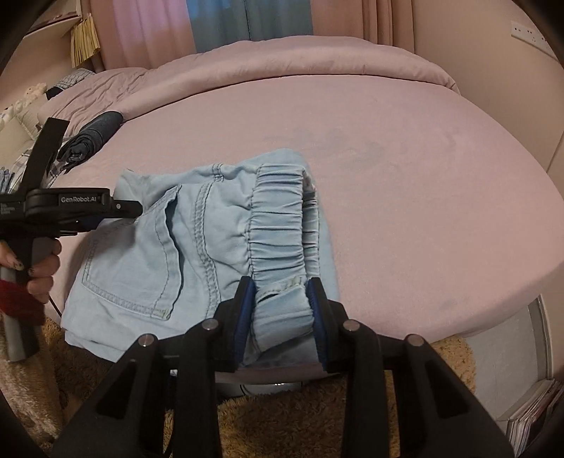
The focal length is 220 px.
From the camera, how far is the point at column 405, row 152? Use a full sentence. The point at column 405, row 152 has a depth from the camera of 0.223 m.
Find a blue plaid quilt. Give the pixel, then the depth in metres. I can't find the blue plaid quilt in this picture.
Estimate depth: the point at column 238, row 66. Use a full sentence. Along the camera's viewing axis, the point at column 238, row 66 is 0.500 m out.
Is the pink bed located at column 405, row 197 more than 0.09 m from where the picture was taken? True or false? true
